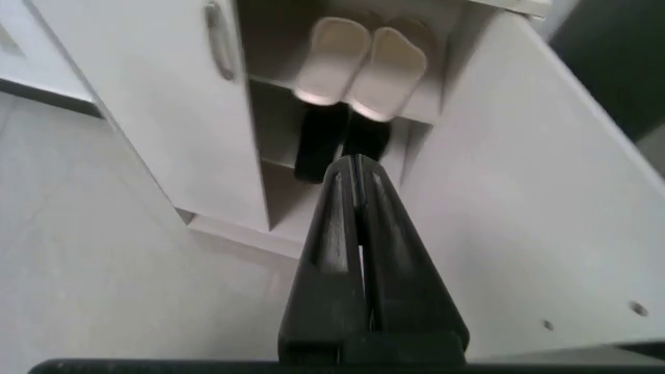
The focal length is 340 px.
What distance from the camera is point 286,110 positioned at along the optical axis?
76.2cm

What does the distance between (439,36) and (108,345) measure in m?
0.971

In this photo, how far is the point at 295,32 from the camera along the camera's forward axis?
53.7 centimetres

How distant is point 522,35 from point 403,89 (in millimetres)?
178

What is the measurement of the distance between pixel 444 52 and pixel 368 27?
0.127m

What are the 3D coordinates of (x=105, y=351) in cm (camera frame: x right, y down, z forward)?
(-51.8, 38.4, 78.1)

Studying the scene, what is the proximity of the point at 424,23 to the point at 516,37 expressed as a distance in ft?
0.724

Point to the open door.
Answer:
[520, 208]

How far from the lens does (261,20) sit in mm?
537

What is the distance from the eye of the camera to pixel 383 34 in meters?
0.495

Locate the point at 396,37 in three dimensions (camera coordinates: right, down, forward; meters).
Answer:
(0.099, -0.221, 0.506)

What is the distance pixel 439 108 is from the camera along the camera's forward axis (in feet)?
1.668

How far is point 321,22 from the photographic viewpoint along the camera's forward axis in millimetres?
510

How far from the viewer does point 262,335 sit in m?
0.808

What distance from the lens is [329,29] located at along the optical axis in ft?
1.708
